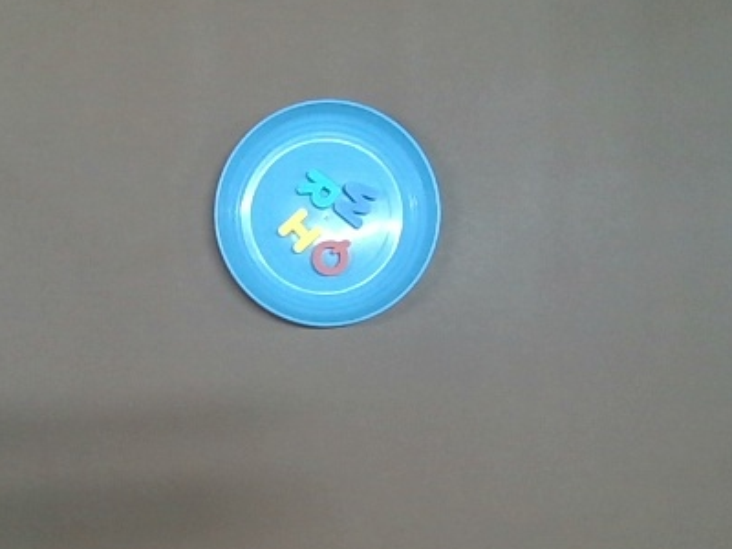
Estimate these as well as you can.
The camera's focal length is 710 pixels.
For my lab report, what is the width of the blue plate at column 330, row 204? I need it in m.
That'd be about 0.196 m.
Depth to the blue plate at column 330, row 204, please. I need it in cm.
Approximately 63.4 cm.
